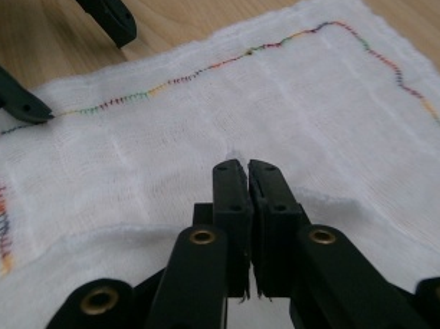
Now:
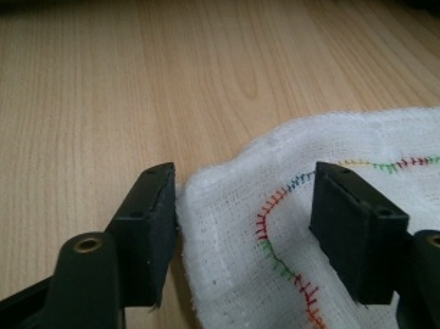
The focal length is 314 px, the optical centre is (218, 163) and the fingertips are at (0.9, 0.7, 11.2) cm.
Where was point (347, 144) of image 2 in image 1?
[61, 101]
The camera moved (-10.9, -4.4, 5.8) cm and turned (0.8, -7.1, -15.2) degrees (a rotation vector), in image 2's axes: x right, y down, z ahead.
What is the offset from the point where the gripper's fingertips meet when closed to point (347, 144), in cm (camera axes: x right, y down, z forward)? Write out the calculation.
In image 1: (61, 101)
Lens distortion: small
Without the rotation = (61, 101) rotated by (-0.8, 7.1, 15.2) degrees = (127, 76)
Disparity in x = 127 − 347 = -220 px
Pixels from centre = 127 − 218 = -91 px
Depth = (focal length × move right − pixels from centre × move ahead) ÷ disparity = (314 × (-10.9) − (-91) × 5.8) ÷ (-220) = (-3422.6 − (-527.8)) ÷ (-220) = -2894.8 ÷ (-220) = 13.2 cm
Right of the camera = (x − centre x) × depth ÷ focal length = (347 − 218) × 13.2 ÷ 314 = 5.4 cm
Down from the camera = (y − centre y) × depth ÷ focal length = (144 − 163) × 13.2 ÷ 314 = -0.8 cm
Offset = (right, down, depth) − fingertips = (5.4, -0.8, 13.2) − (0.9, 0.7, 11.2) = (4.5, -1.5, 2.0) cm
Between the fingers? no
